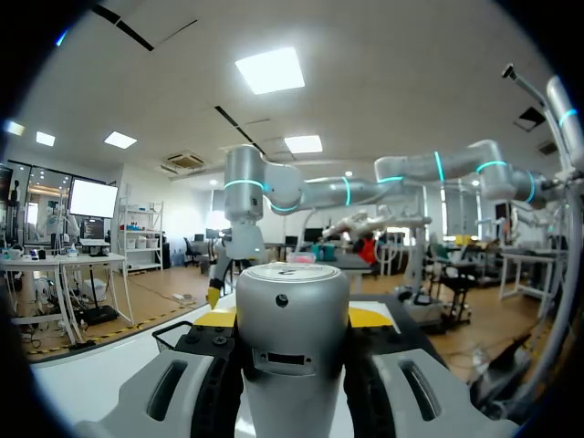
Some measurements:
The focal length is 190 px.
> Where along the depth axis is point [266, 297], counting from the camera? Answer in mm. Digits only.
71
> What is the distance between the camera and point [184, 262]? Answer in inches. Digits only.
200.2
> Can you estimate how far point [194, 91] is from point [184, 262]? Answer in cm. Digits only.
489.3
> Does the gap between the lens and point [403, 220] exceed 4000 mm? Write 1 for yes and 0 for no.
0
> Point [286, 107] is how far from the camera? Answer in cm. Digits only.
217.0
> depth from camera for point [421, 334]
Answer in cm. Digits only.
36.5
